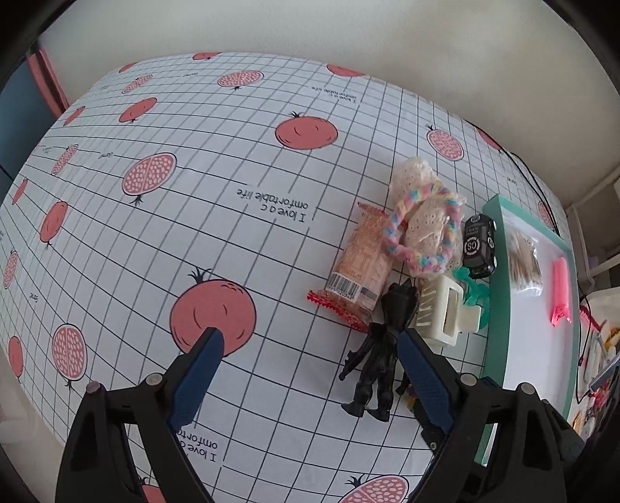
How far away from the viewer does the point at (334, 139) sit? Measure in centimeters. Answer: 23.7 cm.
So is the point at (397, 432) further from the camera than 30 cm, would you say? Answer: Nope.
Would you say the point at (206, 415) or the point at (140, 127) is farther from the camera? Answer: The point at (140, 127).
What depth would a depth sensor at the camera report for the point at (190, 337)? Measure in centimeters. Answer: 16.0 cm.
Tell me how far it is between the point at (140, 127) and the point at (190, 337). Measure in centimeters. Answer: 29.6 cm.
Based on this photo, what's the distance between the point at (162, 346) and the point at (334, 139)? Measure in centimeters. Answer: 26.3 cm.
Looking at this photo, what's the depth of the point at (416, 334)? Measure in centimeters. Answer: 10.0 cm.
